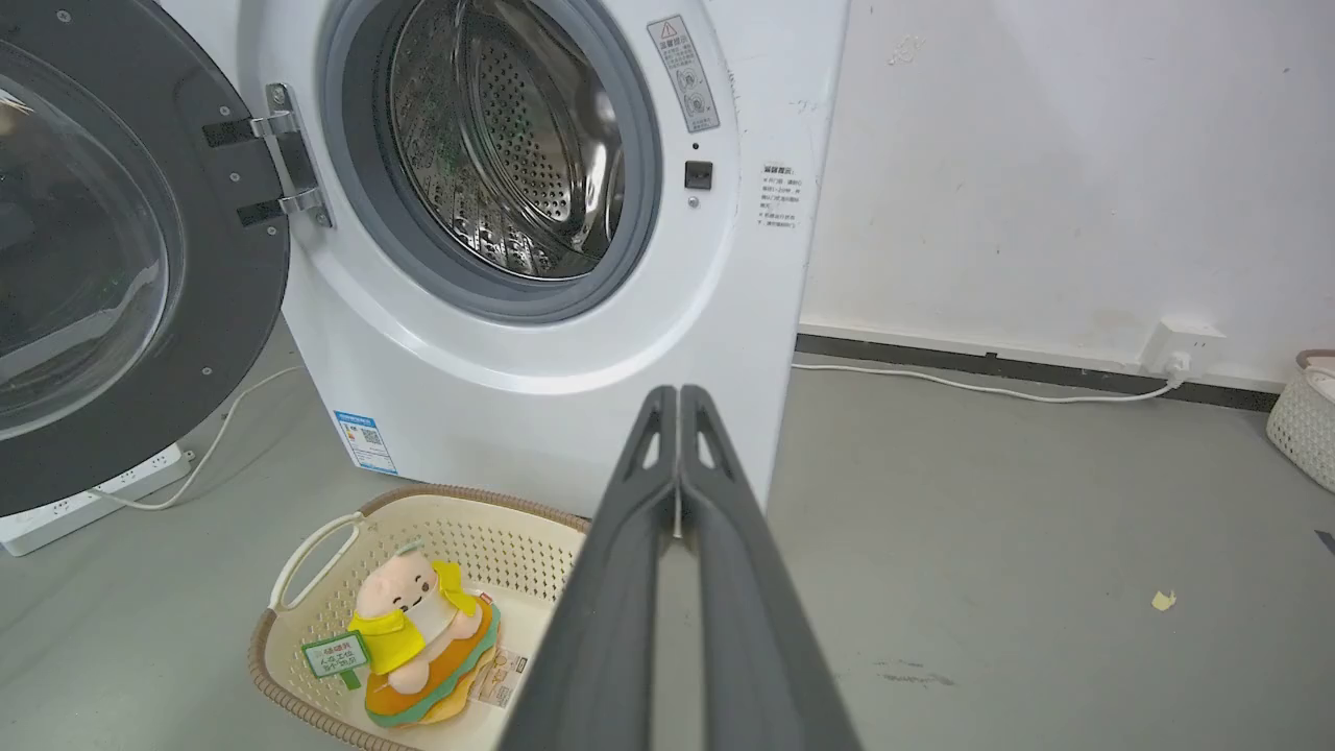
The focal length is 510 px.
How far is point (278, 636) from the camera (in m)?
0.443
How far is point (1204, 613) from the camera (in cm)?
58.1
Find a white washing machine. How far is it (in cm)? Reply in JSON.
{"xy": [503, 178], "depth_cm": 76.7}
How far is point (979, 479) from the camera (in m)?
0.777
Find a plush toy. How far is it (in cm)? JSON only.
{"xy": [429, 627], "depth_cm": 47.7}
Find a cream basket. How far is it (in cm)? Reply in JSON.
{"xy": [512, 538], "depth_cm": 57.7}
